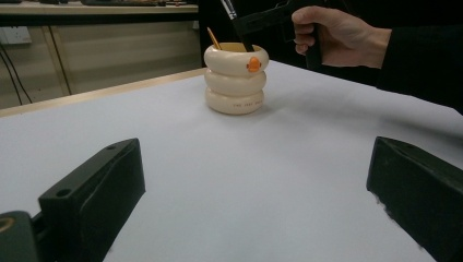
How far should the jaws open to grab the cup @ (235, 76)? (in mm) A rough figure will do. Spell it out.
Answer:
Ninety-six millimetres
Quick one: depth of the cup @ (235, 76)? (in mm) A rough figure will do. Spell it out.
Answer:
Three hundred fifty-two millimetres
